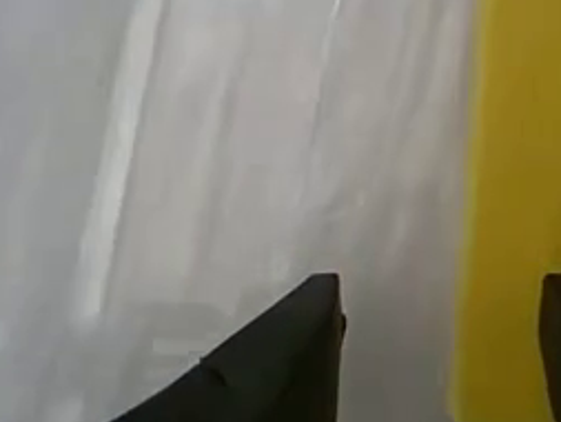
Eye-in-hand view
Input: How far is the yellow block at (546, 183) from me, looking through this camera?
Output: Roughly 11.2 cm.
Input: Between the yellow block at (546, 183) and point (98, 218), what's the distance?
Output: Close to 7.8 cm.
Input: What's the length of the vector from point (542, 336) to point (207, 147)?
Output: It's about 6.6 cm.
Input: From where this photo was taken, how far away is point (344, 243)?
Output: About 12.7 cm.
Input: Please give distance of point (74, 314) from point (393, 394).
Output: Estimated: 5.8 cm.
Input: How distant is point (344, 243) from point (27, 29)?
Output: Just about 7.1 cm.
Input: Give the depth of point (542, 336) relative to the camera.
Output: 10.2 cm.
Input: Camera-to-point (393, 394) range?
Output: That's 12.5 cm.
